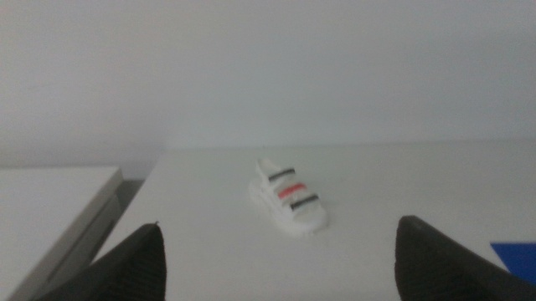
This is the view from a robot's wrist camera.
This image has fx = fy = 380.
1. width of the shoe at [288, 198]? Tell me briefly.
About 6 cm.
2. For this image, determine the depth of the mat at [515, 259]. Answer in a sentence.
The camera is 38 cm from the mat at [515, 259].
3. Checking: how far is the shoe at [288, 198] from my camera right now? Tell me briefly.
44 cm from the camera.
